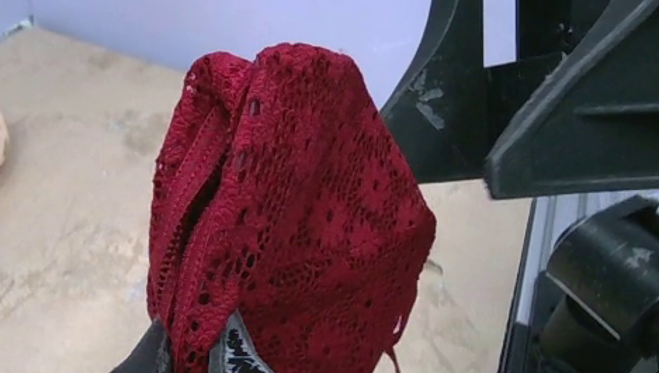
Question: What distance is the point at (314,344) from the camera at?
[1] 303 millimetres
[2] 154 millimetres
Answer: 2

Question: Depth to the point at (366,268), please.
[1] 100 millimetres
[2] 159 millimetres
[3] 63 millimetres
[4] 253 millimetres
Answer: 2

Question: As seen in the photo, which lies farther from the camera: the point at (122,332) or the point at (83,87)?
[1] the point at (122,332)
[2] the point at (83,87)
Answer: 2

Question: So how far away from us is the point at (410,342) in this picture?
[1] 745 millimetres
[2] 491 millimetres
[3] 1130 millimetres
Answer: 2

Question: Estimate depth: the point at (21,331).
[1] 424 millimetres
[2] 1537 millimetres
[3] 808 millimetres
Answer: 1

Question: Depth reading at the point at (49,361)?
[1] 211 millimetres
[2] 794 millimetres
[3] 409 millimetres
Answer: 3

